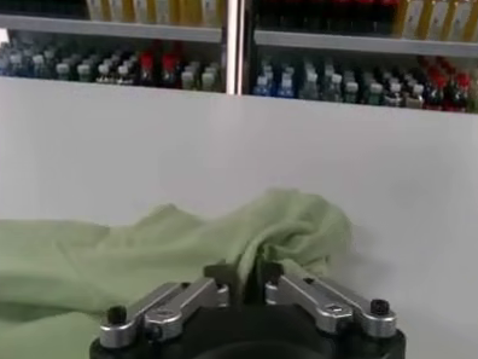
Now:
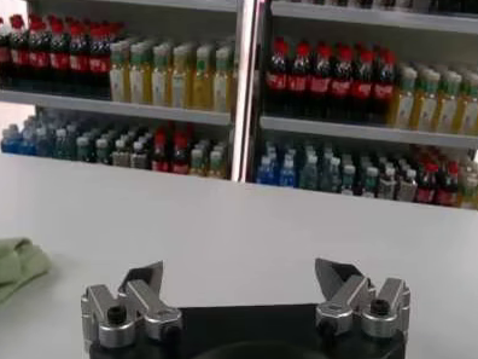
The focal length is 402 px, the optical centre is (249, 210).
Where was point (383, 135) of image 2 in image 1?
[388, 47]
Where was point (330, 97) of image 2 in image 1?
[330, 4]
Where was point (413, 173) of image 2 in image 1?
[420, 88]
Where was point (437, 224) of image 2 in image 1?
[458, 133]
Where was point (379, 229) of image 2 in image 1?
[394, 140]
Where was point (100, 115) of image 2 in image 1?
[79, 37]
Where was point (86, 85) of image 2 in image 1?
[59, 1]
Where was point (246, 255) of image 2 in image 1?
[247, 173]
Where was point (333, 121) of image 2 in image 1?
[334, 32]
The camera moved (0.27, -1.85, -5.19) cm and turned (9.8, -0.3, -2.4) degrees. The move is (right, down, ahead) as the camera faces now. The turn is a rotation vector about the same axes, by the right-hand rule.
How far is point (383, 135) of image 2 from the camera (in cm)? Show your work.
Match in image 1: (388, 47)
Lens distortion: small
Without the rotation = (388, 47) rotated by (-9.8, 0.3, 2.4) degrees = (388, 128)
Shift in y = 128 - 135 = -7 px, too small to triangulate
Estimated depth ≈ 133.7 cm
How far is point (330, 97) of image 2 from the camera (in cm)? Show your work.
Match in image 1: (330, 4)
Lens distortion: small
Without the rotation = (330, 4) rotated by (-9.8, 0.3, 2.4) degrees = (333, 88)
Shift in y = 88 - 97 = -9 px, too small to triangulate
Estimated depth ≈ 134.2 cm
